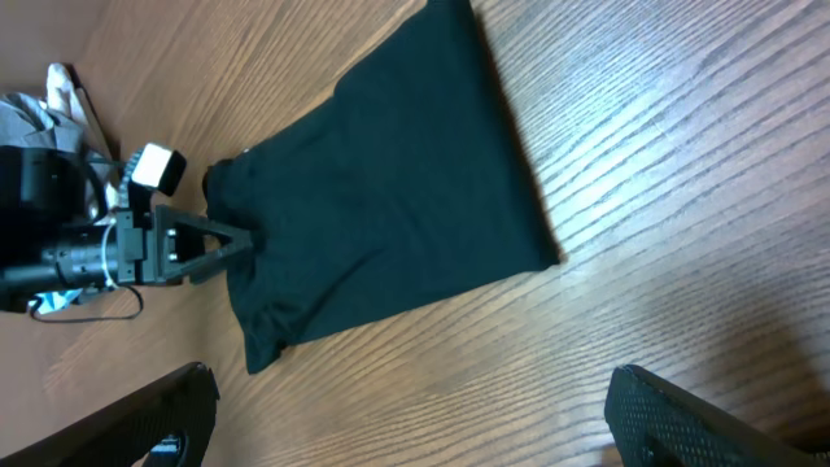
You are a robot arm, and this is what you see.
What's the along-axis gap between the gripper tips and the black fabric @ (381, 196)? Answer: 24.5 centimeters
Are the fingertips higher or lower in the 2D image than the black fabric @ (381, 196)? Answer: Lower
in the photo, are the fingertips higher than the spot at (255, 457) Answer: Yes
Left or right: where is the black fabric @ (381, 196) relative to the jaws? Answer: Left
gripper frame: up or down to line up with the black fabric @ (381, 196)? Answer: Down
